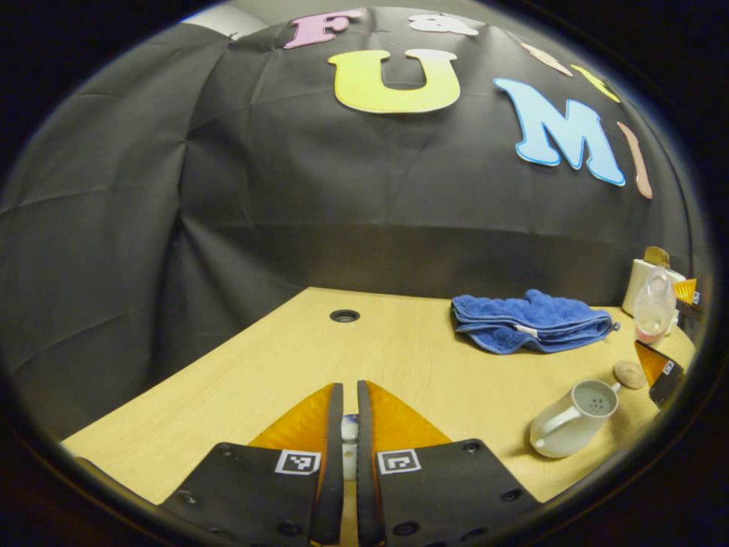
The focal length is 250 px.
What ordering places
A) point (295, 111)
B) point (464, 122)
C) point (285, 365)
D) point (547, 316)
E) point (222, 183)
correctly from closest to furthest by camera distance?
point (285, 365) → point (547, 316) → point (464, 122) → point (295, 111) → point (222, 183)

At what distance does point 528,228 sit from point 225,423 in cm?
63.3

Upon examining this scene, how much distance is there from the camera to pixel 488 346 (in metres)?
0.333

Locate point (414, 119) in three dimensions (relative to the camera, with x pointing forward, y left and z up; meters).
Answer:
(0.440, -0.121, 0.395)

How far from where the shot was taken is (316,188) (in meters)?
0.517

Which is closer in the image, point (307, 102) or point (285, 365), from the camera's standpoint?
point (285, 365)

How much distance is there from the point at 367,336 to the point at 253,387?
0.695 feet

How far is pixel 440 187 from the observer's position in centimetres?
47.4

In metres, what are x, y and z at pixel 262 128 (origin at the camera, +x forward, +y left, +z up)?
(0.472, 0.249, 0.422)

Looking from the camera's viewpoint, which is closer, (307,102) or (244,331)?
(244,331)

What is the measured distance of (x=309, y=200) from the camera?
53.0cm

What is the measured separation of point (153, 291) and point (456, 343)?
0.733 m

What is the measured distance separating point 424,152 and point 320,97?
0.303m

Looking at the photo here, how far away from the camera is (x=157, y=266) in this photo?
0.483 m

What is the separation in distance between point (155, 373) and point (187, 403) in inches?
20.81

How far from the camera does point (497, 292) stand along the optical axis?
0.509 meters

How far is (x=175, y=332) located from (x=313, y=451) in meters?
0.748

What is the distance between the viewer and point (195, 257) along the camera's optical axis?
58.3cm

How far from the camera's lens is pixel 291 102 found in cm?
44.9

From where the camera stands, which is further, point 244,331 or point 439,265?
point 439,265

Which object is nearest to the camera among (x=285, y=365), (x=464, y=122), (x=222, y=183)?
(x=285, y=365)

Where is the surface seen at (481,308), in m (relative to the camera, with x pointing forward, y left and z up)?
(0.370, -0.197, -0.066)

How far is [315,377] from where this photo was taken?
267 mm
